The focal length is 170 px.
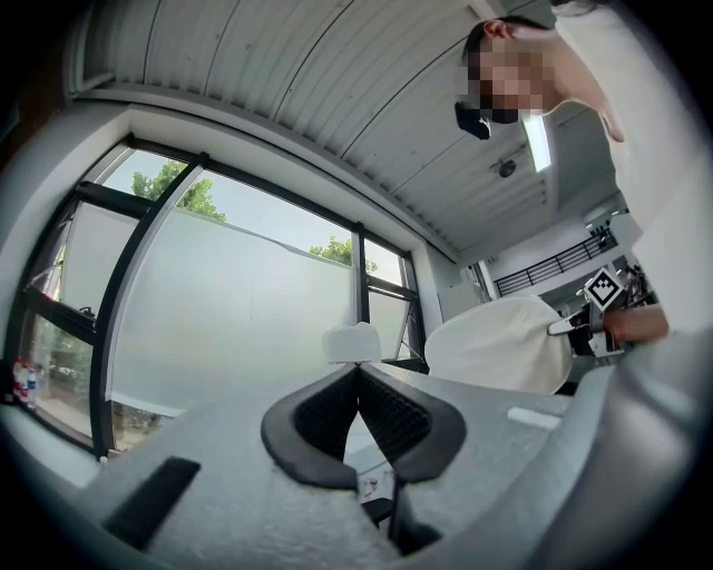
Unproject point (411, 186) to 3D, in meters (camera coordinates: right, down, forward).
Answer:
(0.640, -1.087, 1.745)

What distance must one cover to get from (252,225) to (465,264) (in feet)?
10.845

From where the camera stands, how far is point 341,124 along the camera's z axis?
1140mm

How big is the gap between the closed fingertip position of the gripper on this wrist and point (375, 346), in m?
0.664

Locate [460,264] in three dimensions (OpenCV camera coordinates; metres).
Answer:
(1.985, -0.304, 2.894)

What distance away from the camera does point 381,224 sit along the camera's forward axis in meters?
1.914

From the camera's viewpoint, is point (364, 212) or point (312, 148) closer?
point (312, 148)

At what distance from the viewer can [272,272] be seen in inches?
45.37

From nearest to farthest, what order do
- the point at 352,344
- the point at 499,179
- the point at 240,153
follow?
the point at 352,344 < the point at 240,153 < the point at 499,179

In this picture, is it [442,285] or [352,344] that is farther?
[442,285]

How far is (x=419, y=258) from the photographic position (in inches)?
88.54

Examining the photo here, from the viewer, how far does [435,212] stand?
6.852ft

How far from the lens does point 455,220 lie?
2224 millimetres

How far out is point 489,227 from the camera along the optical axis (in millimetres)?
2295

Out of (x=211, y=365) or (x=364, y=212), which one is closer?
(x=211, y=365)

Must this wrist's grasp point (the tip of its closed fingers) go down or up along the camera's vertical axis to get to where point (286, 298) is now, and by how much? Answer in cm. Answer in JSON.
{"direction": "down", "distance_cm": 8.1}

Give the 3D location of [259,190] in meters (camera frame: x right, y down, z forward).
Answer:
(-0.863, -0.797, 1.271)

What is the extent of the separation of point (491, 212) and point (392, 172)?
1678mm

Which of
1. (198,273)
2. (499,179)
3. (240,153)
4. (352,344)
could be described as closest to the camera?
(352,344)

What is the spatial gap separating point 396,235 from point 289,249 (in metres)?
1.362

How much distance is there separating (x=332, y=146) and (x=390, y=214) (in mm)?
964

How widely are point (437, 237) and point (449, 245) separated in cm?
53.2

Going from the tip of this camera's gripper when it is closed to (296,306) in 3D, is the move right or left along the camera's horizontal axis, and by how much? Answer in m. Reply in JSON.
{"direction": "left", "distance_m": 0.443}

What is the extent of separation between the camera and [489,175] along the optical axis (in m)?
1.484

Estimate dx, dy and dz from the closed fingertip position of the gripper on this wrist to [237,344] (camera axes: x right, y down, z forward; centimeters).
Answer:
(-72.4, 33.7, 75.0)

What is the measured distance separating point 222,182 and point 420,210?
87.76 inches

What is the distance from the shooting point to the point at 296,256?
1.323 meters
